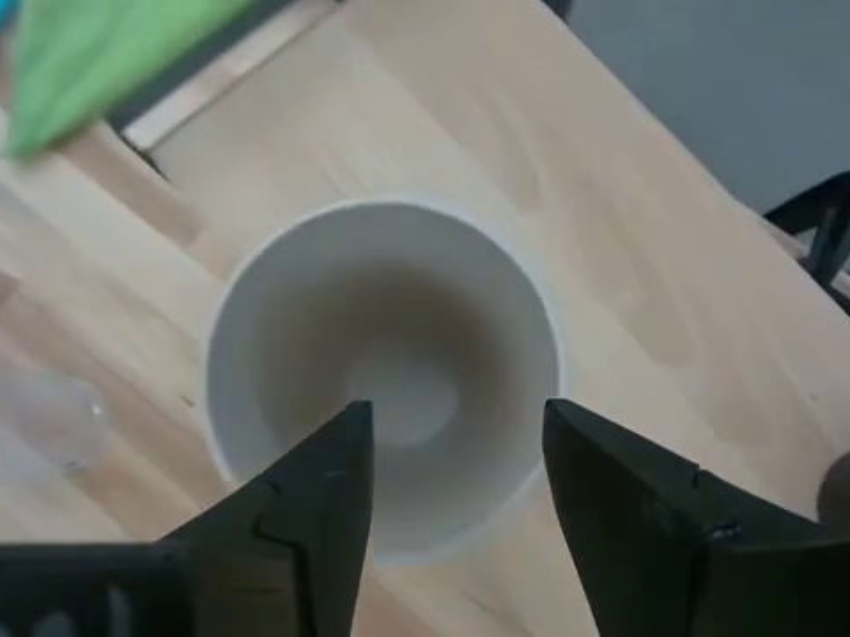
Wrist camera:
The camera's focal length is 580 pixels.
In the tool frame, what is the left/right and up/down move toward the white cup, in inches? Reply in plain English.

Move the gripper 0.6 inches to the left and 0.1 inches up.

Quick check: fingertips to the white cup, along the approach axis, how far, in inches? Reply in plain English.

About 2.4 inches along the axis.

